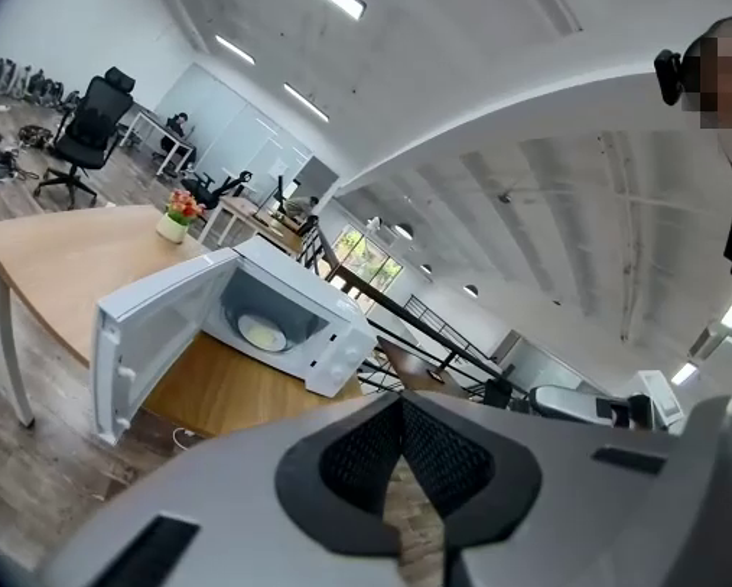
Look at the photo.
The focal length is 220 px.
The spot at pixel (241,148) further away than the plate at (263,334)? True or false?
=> True
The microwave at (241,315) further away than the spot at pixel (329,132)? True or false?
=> False
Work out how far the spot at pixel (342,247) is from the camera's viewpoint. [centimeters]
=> 595.5
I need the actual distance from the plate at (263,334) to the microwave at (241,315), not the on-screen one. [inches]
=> 3.7
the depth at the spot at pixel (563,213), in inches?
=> 88.9
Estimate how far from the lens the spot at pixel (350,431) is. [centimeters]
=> 7.6
